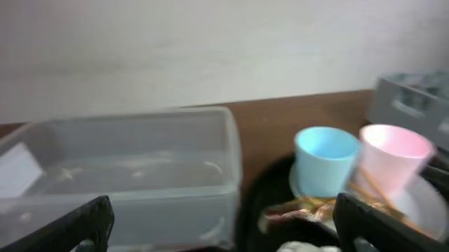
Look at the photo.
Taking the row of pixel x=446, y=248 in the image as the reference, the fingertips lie above it.
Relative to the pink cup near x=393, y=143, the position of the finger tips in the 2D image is lower.
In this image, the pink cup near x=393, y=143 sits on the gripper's right.
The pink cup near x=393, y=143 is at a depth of 12.8 inches.
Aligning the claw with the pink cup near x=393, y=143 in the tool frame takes 9.6 inches right and 3.7 inches down.
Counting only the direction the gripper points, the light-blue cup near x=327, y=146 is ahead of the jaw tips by 8.1 inches.
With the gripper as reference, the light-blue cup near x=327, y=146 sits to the right.
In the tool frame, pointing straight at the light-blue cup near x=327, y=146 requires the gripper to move down.
